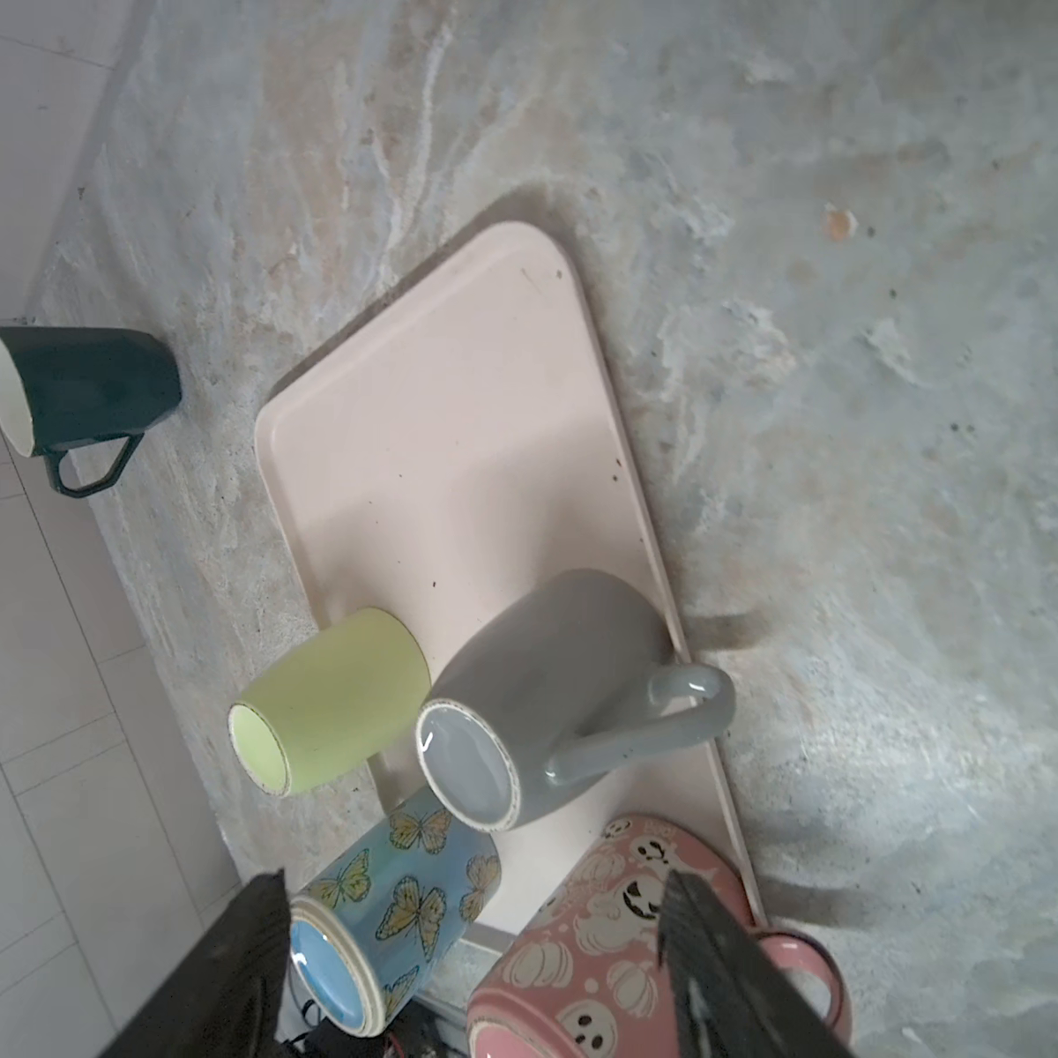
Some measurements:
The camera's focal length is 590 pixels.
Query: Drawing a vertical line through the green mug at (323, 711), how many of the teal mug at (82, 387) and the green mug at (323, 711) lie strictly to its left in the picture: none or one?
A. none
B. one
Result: B. one
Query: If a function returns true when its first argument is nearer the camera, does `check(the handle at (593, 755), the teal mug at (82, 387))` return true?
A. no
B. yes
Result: B. yes
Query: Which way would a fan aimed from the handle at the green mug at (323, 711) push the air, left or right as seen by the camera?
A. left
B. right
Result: A. left
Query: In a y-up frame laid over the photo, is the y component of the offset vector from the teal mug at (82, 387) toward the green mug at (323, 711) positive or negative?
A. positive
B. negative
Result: B. negative
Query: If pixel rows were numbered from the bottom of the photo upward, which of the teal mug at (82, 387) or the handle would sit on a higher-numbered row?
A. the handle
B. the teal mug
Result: B. the teal mug
